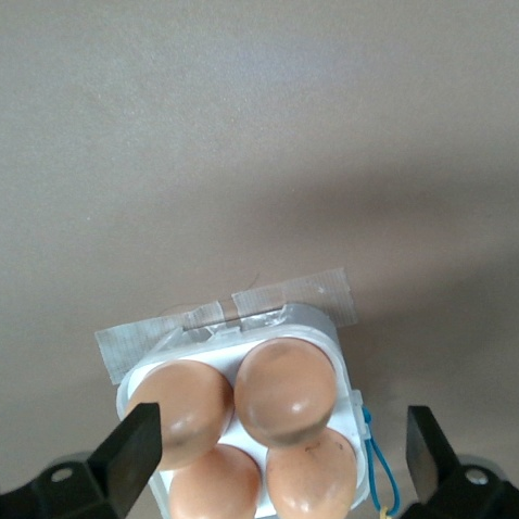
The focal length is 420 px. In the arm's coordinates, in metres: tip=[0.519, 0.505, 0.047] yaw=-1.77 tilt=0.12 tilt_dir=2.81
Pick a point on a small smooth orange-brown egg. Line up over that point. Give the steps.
Small smooth orange-brown egg: at (217, 489)
Spot straight below the gripper: (287, 415)
Error right in the picture ≈ -0.032 m
Error up in the picture ≈ -0.039 m
Picture right, in the arm's axes = (cos(yaw), sin(yaw)) = (cos(-1.77), sin(-1.77)) = (-0.198, -0.980)
Picture up, in the arm's axes = (-sin(yaw), cos(yaw)) = (0.980, -0.198)
Move = error right × picture right + error up × picture up = -0.032 × (-0.198, -0.980) + (-0.039) × (0.980, -0.198) = (-0.032, 0.039) m
Goal = tip + move = (0.519, 0.505) + (-0.032, 0.039) = (0.487, 0.544) m
Distance to move = √((-0.032)² + 0.039²) = 0.050 m
Lined up already (within 0.02 m)? 0.050 ≥ 0.02, so no
